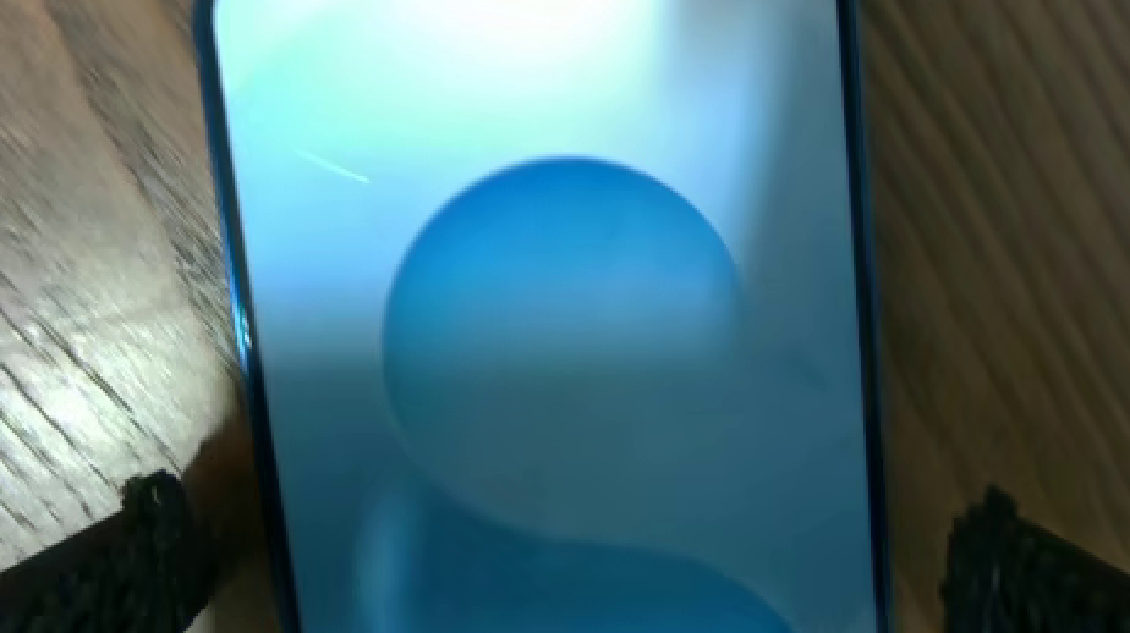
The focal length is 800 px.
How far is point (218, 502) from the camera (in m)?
0.099
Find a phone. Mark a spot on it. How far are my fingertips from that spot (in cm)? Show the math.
Where the fingertips would meet: pixel (567, 556), depth ≈ 9.5 cm
Phone: pixel (531, 101), depth ≈ 9.3 cm
Forward = object depth - fingertip depth = 9.3 - 9.5 = -0.2 cm
Right of the fingertips ≈ -0.4 cm
Down from the fingertips ≈ -5.4 cm
Total distance = √(forward² + right² + down²) = √((-0.2)² + (-0.4)² + (-5.4)²) = 5.4 cm
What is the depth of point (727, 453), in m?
0.098
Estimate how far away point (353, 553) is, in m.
0.095
